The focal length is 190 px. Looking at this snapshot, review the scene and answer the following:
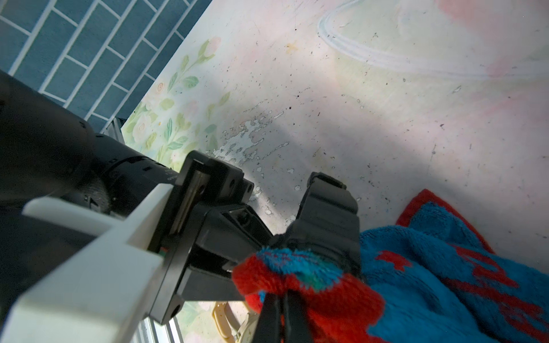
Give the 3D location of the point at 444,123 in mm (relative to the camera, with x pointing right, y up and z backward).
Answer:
(161, 49, -186)

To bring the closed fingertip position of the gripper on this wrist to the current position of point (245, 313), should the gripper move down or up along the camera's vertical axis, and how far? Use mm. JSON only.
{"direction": "down", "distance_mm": 100}

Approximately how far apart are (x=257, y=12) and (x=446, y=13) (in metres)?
0.287

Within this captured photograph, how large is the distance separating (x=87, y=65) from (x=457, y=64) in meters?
0.656

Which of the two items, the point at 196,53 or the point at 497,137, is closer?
the point at 497,137

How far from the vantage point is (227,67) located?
0.355 m

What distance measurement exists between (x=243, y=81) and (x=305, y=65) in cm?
10.9

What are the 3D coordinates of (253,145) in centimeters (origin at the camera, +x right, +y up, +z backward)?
(-3.4, 4.5, -28.4)

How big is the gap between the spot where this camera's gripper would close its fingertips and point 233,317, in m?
0.183

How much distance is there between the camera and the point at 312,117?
0.822 ft

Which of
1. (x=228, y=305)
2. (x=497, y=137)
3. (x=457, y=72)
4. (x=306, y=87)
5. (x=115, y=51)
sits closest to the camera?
(x=497, y=137)

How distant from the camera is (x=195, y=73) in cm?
39.8

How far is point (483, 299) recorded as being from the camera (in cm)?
11.7

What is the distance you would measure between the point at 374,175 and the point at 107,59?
1.953ft

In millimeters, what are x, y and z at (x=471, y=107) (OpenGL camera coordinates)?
(181, 61, -179)

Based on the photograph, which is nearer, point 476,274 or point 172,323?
point 476,274

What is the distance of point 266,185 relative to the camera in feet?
0.847

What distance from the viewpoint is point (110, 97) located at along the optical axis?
48.3 centimetres

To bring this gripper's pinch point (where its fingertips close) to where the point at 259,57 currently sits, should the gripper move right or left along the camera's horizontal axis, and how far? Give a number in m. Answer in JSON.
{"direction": "left", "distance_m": 0.031}

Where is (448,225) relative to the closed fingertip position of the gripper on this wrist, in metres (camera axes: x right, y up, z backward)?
(0.138, 0.015, -0.060)

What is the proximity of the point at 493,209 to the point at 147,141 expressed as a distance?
53.8 cm

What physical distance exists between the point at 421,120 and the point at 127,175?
0.264 meters

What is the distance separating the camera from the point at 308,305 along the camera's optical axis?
7.6cm

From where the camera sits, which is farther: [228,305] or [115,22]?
[115,22]

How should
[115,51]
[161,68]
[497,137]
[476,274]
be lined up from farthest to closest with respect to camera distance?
[161,68]
[115,51]
[497,137]
[476,274]

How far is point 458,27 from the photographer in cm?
20.0

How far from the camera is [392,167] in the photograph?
0.646 ft
